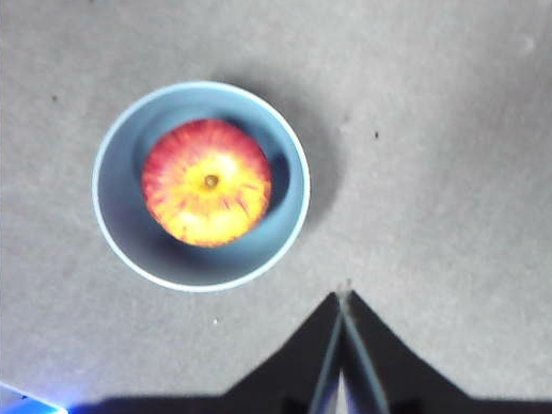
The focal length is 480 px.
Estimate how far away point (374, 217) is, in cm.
34.1
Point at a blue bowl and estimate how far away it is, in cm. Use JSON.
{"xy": [180, 266], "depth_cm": 29.3}
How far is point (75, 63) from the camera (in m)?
0.33
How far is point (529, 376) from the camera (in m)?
0.34
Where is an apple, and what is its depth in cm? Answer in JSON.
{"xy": [206, 175], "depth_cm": 27.2}
